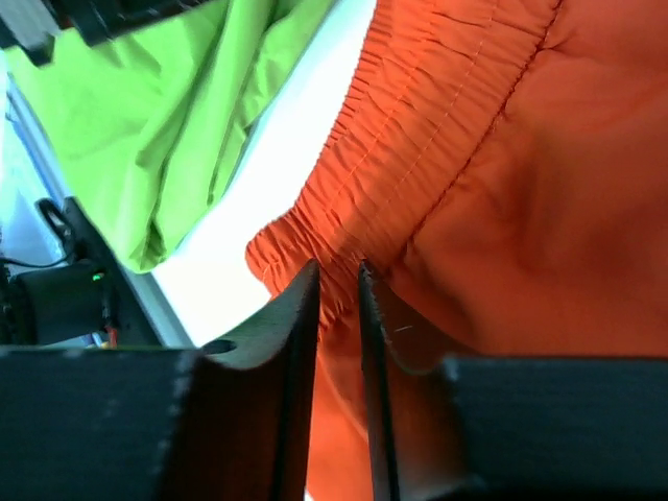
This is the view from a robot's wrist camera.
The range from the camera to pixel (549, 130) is 14.1 cm.
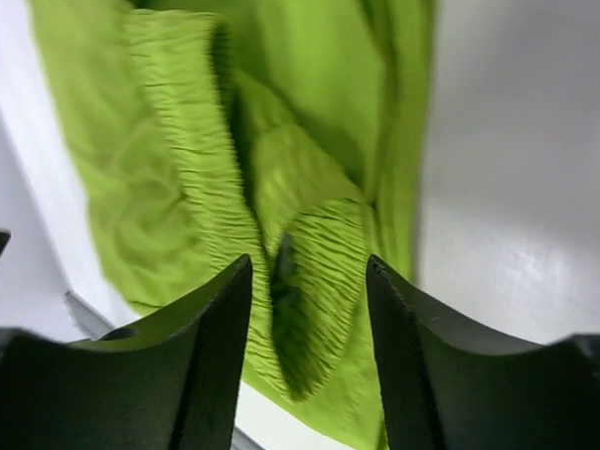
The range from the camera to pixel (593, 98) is 12.2 cm.
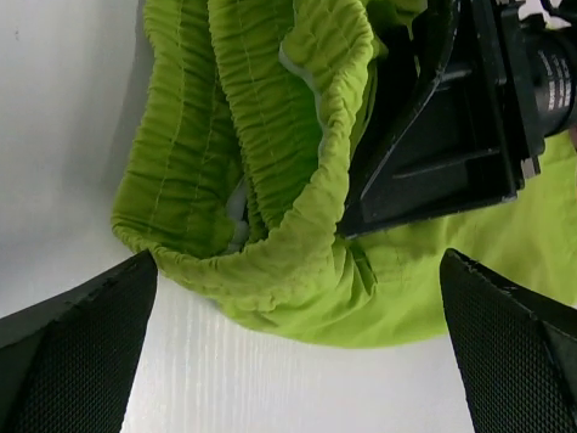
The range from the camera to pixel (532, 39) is 22.9 cm.
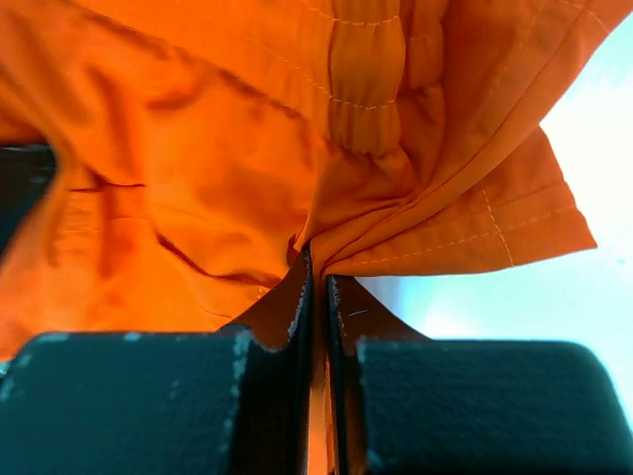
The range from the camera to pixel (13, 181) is 16.1 cm.
